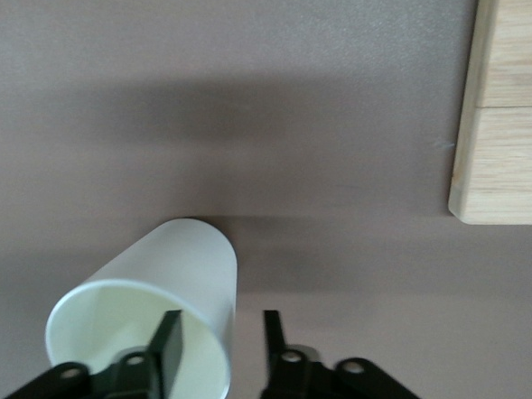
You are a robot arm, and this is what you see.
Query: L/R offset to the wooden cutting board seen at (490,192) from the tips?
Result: right: 129 millimeters
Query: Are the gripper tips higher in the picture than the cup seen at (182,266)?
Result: no
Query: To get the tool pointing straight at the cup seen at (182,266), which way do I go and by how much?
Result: left: 16 millimeters, then up: 34 millimeters
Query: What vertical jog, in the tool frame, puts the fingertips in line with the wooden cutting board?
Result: up: 63 millimeters
